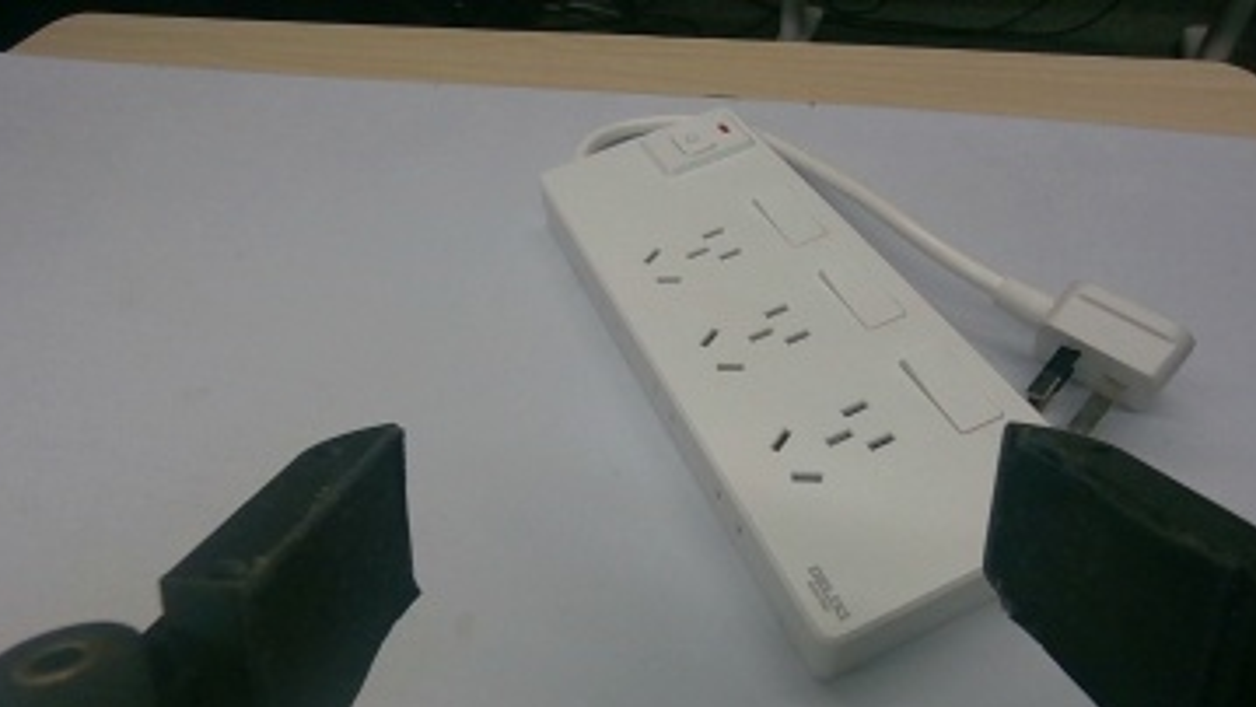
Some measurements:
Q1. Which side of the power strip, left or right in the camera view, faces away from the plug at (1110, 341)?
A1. left

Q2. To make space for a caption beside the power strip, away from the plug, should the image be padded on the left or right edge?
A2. left

